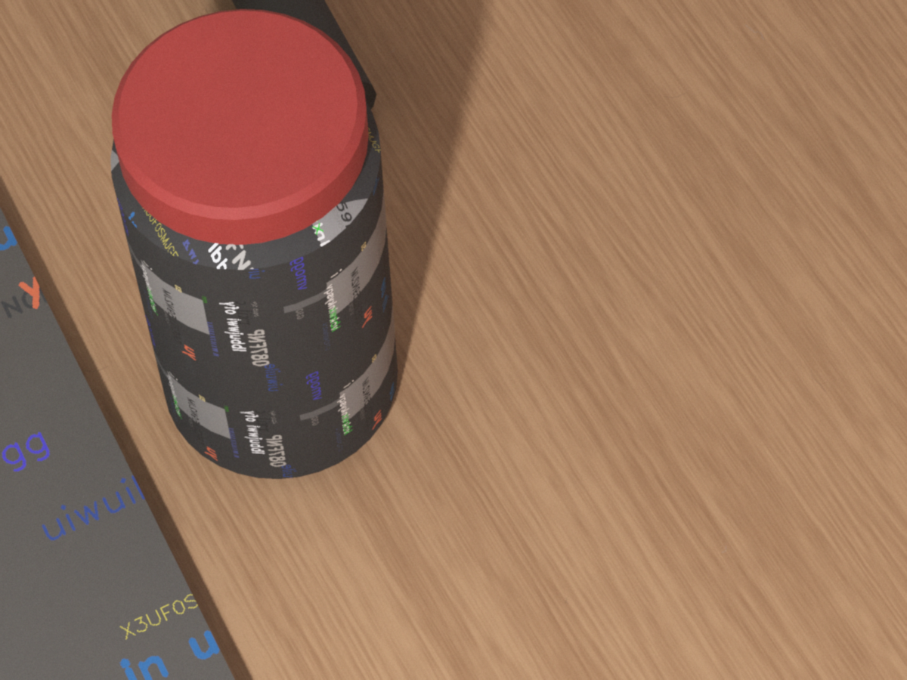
What's the camera's distance to the jar near (258, 239), in m? Roughly is fine. The jar near (258, 239) sits about 0.61 meters away.
What's the camera's distance to the spot at (101, 643), in m? Roughly is fine. The spot at (101, 643) sits about 0.68 meters away.
What's the camera's distance to the spot at (191, 473), in m? Roughly is fine. The spot at (191, 473) sits about 0.72 meters away.
What's the camera's distance to the spot at (127, 257), in m? Roughly is fine. The spot at (127, 257) sits about 0.76 meters away.
